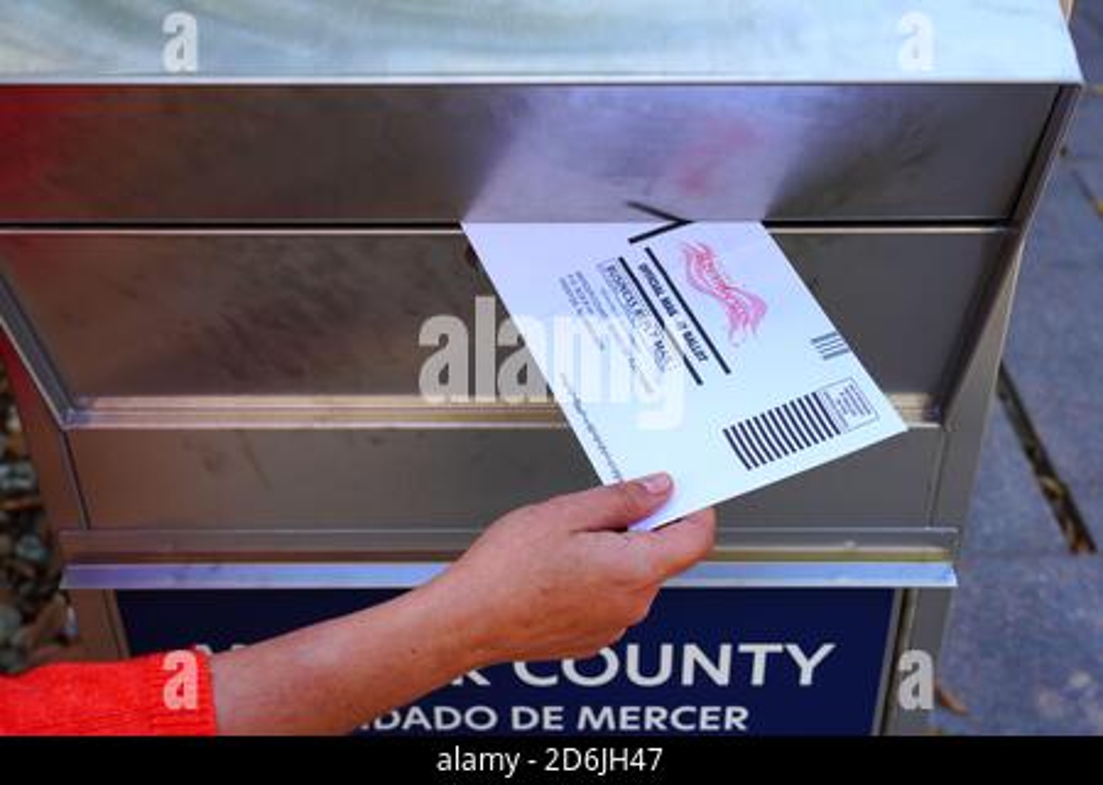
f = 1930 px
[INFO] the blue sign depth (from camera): 103.9cm
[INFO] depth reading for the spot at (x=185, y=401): 93.4cm
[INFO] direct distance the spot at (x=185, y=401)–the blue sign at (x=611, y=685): 28.0cm
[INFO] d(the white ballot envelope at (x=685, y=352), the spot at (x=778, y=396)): 4.6cm
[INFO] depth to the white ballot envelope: 84.8cm
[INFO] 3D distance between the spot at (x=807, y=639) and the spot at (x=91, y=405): 38.3cm
